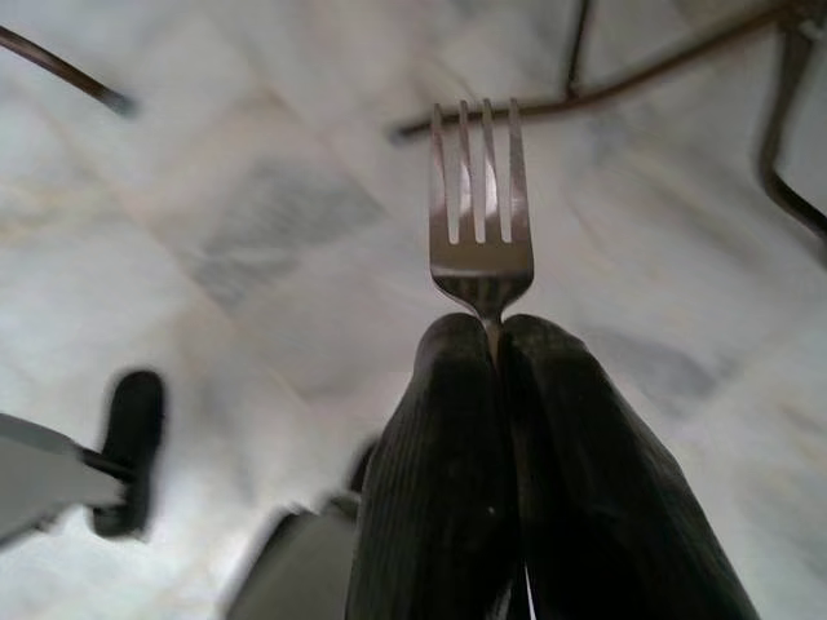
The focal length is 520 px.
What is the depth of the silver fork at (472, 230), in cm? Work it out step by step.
True size ≈ 2.2 cm
Endpoints: (429, 232), (528, 229)
Apparent size = √((528 - 429)² + (232 - 229)²) = 99 px
Depth = focal length × true size / apparent size = 520 × 2.2 / 99 = 11.6 cm
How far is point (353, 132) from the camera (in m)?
0.742
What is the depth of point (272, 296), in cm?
68.7
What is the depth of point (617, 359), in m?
0.681
